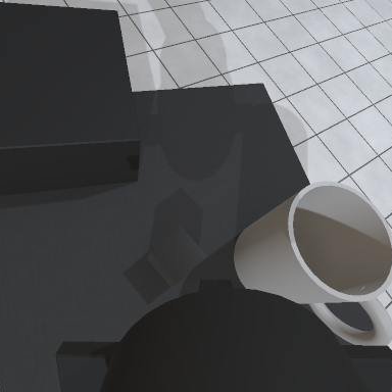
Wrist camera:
[request] Give me the side offset to the box at (31, 99), measured from the fingertips. No need to be exact.
[reply] Left: 11 centimeters
[request] The box at (31, 99): how far in front of the fingers, along the direction the hand points? No need to be exact.
[reply] 6 centimeters
[request] What's the forward offset of the mug from the fingertips along the tool axis? No need to be exact.
[reply] 8 centimeters
[request] Is the mug on the left or right of the gripper as seen in the photo?
[reply] Right
[request] Given the wrist camera frame, should the end effector be moved up or down to point directly at the box at (31, 99)?
[reply] Up
